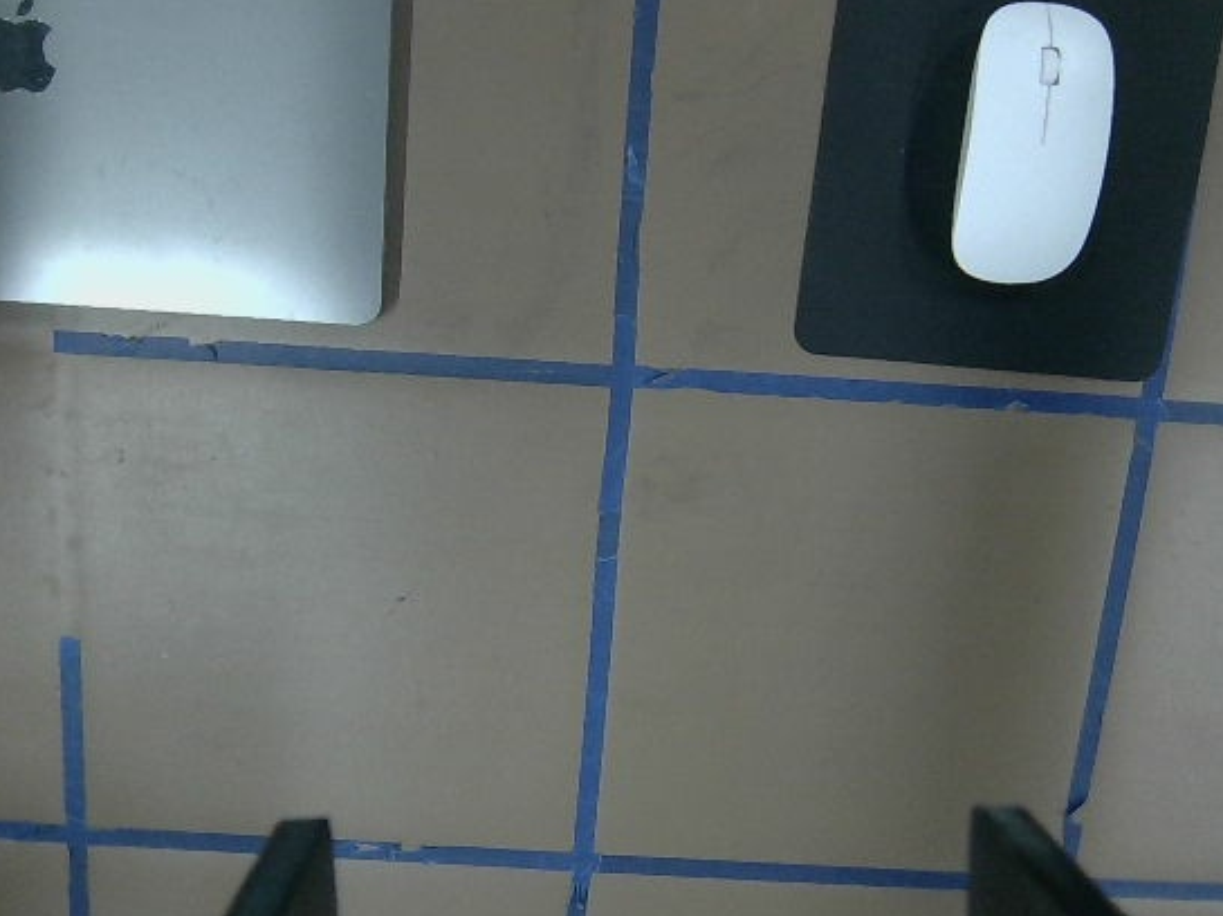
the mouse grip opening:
2.4 in
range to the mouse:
16.4 in
